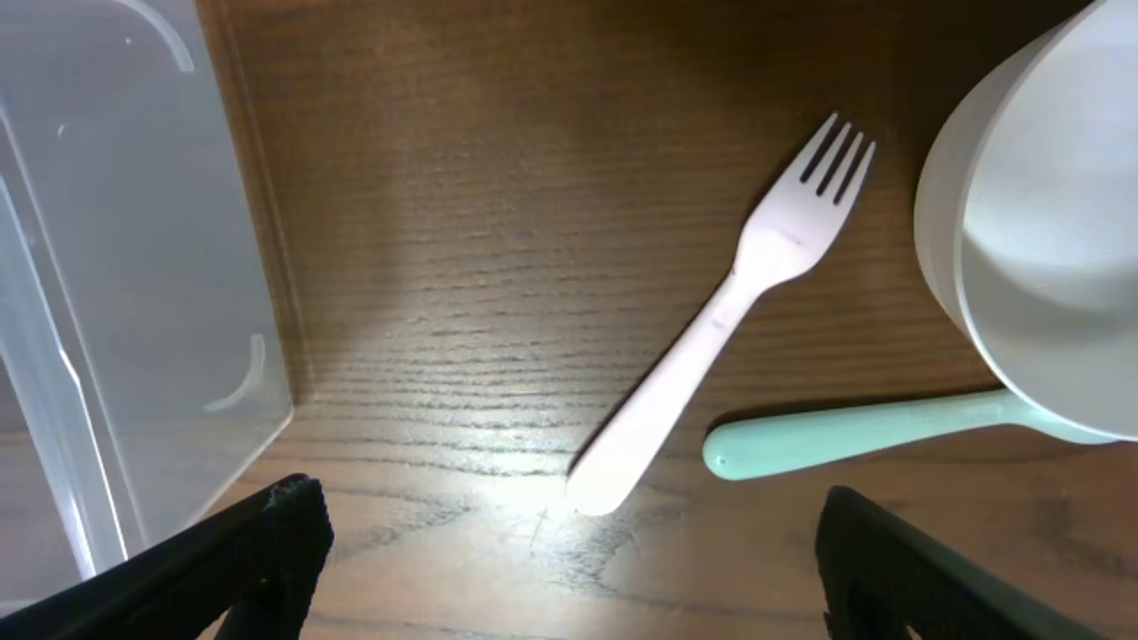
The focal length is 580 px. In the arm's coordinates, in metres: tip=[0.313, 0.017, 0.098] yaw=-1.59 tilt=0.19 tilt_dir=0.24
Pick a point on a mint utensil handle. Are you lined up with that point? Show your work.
Mint utensil handle: pixel (760, 447)
Spot straight below the gripper: (581, 340)
Offset right in the image ≈ 0.064 m
Offset up in the image ≈ -0.037 m
Image right, in the arm's axes = (cos(yaw), sin(yaw)) = (cos(-1.59), sin(-1.59)) = (-0.019, -1.000)
Image up, in the arm's axes = (-sin(yaw), cos(yaw)) = (1.000, -0.019)
Move = offset right × image right + offset up × image up = 0.064 × (-0.019, -1.000) + (-0.037) × (1.000, -0.019) = (-0.038, -0.063) m
Goal = tip + move = (0.313, 0.017) + (-0.038, -0.063) = (0.275, -0.046) m
Distance to move = √((-0.038)² + (-0.063)²) = 0.074 m
Lined up (within 0.02 m)? 0.074 ≥ 0.02, so no
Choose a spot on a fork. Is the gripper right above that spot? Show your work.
Fork: pixel (801, 214)
Spot straight below the gripper: (581, 340)
Offset right in the image ≈ 0.067 m
Offset up in the image ≈ 0.045 m
Image right, in the arm's axes = (cos(yaw), sin(yaw)) = (cos(-1.59), sin(-1.59)) = (-0.019, -1.000)
Image up, in the arm's axes = (-sin(yaw), cos(yaw)) = (1.000, -0.019)
Move = offset right × image right + offset up × image up = 0.067 × (-0.019, -1.000) + 0.045 × (1.000, -0.019) = (0.044, -0.068) m
Goal = tip + move = (0.313, 0.017) + (0.044, -0.068) = (0.357, -0.051) m
Distance to move = √(0.044² + (-0.068)²) = 0.081 m
Lined up (within 0.02 m)? 0.081 ≥ 0.02, so no
